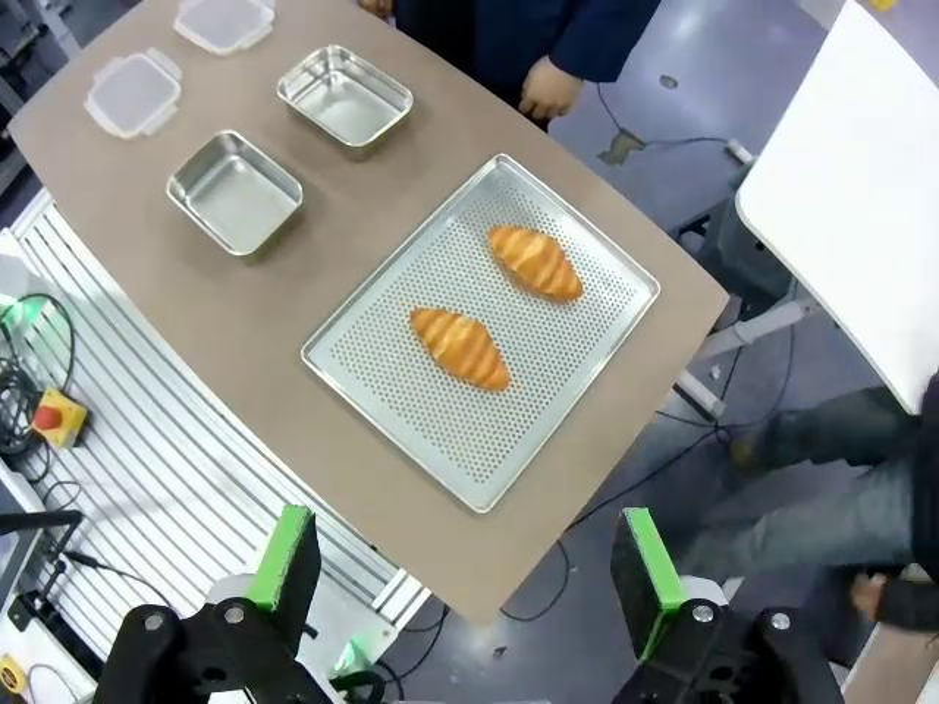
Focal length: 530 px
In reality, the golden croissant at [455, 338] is 6.9 cm wide.
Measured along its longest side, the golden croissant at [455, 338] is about 11.8 cm.
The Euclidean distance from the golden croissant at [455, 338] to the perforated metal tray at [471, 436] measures 12.6 cm.
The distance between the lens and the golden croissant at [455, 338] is 63.0 cm.
